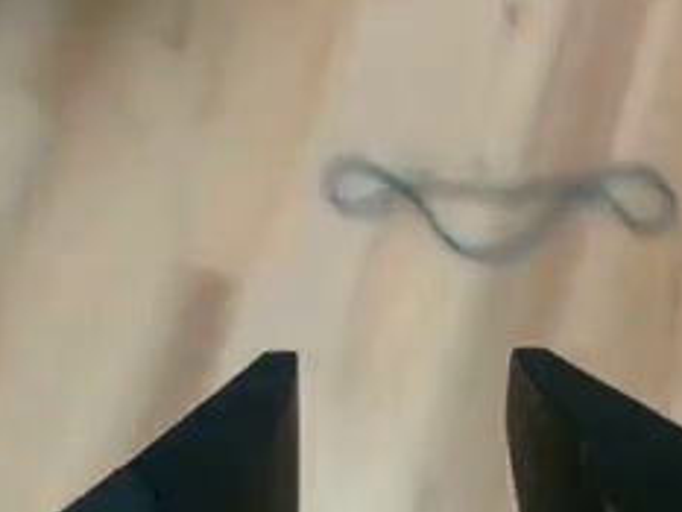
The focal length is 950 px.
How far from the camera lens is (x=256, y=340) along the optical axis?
390 mm

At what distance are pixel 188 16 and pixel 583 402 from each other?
1.296 ft

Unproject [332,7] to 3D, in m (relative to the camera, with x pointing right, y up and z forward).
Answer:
(-0.004, 0.115, 0.436)

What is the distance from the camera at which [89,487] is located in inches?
15.12

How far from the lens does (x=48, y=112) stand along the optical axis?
1.477ft

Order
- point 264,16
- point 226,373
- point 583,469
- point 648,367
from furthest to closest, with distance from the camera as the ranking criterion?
point 264,16 → point 226,373 → point 648,367 → point 583,469

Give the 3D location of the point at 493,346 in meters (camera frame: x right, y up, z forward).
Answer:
(0.059, -0.035, 0.368)

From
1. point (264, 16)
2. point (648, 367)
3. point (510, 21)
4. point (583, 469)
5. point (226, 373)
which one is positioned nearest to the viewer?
point (583, 469)

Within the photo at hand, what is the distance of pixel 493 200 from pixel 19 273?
212 millimetres

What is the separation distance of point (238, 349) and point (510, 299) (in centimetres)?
11.2

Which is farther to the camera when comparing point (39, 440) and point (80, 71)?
point (80, 71)

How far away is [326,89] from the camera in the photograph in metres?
0.422

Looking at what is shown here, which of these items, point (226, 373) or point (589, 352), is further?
point (226, 373)

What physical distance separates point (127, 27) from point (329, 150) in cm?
12.7

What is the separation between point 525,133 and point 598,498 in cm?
32.8

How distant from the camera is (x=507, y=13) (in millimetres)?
416

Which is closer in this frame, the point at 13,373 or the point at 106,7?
the point at 13,373

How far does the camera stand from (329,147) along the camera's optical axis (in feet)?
1.352

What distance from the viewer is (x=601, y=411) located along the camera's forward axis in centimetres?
8.9

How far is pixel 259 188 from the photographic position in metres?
0.413

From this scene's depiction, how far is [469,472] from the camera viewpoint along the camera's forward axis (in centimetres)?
35.5

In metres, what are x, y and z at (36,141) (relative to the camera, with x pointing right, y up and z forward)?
(-0.144, 0.054, 0.446)

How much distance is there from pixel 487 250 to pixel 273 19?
0.501ft
